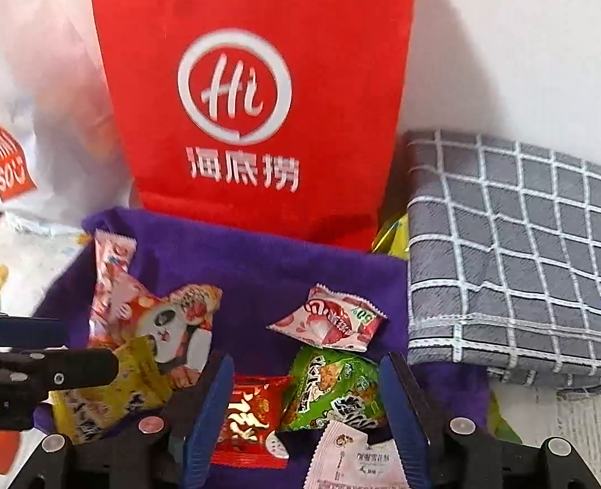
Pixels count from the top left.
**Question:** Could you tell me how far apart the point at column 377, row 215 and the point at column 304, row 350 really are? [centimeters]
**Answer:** 11.9 centimeters

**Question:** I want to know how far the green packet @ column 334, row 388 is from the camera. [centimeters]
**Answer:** 17.9 centimeters

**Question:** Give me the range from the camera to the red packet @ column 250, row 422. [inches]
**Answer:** 7.0 inches

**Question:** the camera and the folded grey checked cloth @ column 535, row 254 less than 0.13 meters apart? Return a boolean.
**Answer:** false

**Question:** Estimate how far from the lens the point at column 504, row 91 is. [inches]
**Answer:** 10.5 inches

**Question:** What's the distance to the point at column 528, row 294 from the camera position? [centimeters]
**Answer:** 21.5 centimeters

